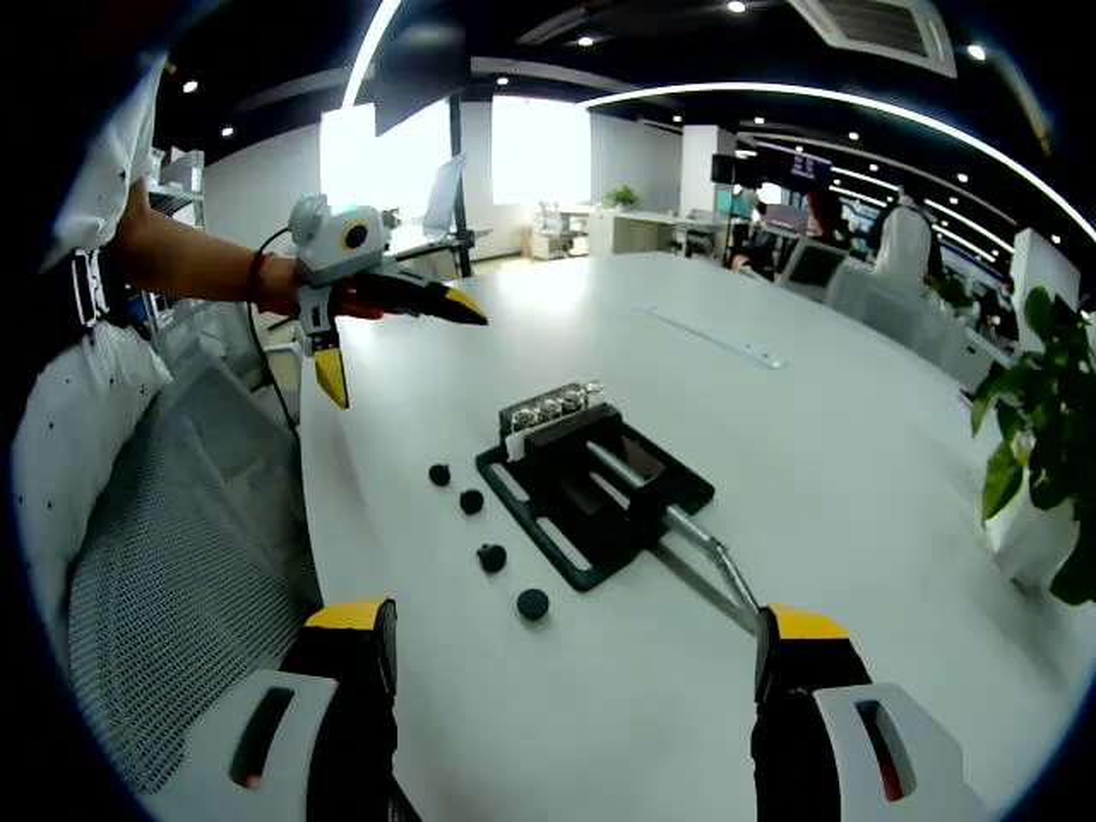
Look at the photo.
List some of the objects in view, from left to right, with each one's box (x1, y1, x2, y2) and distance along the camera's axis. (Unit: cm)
- white desk: [301, 253, 1096, 822], 30.0 cm
- computer monitor: [423, 154, 466, 240], 87.9 cm
- small black round cap: [428, 464, 450, 486], 28.4 cm
- small black round cap: [459, 490, 485, 514], 26.2 cm
- small black round cap: [478, 545, 507, 574], 22.2 cm
- small black round cap: [517, 589, 550, 622], 19.4 cm
- gray mesh chair: [538, 202, 584, 259], 396.3 cm
- white desk: [587, 209, 726, 255], 357.2 cm
- green potted plant: [606, 185, 639, 209], 370.3 cm
- clear plastic ruler: [634, 307, 786, 370], 54.7 cm
- computer monitor: [765, 204, 808, 233], 217.3 cm

